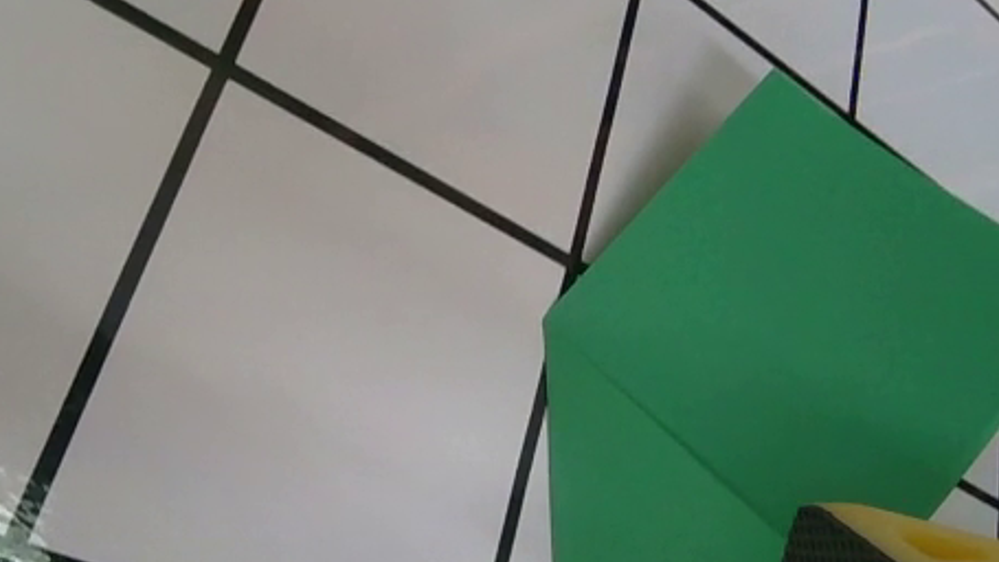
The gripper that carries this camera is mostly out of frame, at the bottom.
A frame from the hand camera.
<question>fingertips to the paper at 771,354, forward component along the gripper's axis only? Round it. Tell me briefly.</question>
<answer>11 cm in the pointing direction.</answer>
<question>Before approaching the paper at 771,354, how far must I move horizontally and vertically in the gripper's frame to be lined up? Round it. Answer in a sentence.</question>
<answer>The gripper should go 10 cm right and 5 cm down.</answer>
